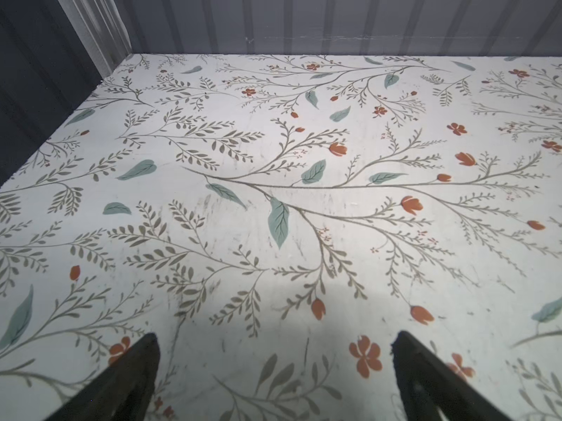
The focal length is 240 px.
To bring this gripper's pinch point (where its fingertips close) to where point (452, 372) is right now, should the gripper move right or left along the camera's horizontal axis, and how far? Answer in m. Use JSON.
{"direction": "right", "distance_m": 0.055}

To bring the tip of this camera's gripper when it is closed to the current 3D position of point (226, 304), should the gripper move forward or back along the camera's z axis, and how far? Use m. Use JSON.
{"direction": "forward", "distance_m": 0.044}

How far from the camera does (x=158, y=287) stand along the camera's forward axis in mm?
144

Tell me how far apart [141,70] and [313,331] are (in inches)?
13.78

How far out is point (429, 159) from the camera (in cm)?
20.4

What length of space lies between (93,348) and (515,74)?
1.500ft

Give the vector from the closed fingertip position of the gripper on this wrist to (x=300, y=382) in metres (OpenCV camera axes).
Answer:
(0.013, 0.029, 0.023)

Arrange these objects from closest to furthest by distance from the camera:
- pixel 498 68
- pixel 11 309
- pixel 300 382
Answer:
1. pixel 300 382
2. pixel 11 309
3. pixel 498 68

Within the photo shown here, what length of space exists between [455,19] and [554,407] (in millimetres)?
400

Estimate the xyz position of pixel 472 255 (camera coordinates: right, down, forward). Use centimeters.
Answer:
(12.2, 2.7, 15.4)

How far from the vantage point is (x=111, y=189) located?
7.43 inches

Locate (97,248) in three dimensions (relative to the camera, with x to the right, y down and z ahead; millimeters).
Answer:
(-126, 24, 159)

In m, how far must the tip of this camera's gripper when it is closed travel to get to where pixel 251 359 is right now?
0.038

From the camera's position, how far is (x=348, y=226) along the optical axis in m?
0.167

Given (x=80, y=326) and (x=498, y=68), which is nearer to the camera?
(x=80, y=326)

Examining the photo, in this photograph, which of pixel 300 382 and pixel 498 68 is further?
pixel 498 68

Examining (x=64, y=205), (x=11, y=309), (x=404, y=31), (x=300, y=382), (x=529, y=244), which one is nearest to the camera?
(x=300, y=382)

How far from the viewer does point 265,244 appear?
16.0 cm

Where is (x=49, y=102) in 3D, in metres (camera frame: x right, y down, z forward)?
(-0.282, -0.123, 0.281)

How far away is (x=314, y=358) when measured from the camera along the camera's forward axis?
0.123 metres

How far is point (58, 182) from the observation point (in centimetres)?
19.5

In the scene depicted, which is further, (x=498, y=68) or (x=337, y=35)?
(x=337, y=35)

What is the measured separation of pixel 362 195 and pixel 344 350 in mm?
102

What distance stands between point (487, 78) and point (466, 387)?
0.335 metres

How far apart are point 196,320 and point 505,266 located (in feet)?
0.623

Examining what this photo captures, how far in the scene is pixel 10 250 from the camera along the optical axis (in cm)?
15.9

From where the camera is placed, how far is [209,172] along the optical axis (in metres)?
0.199
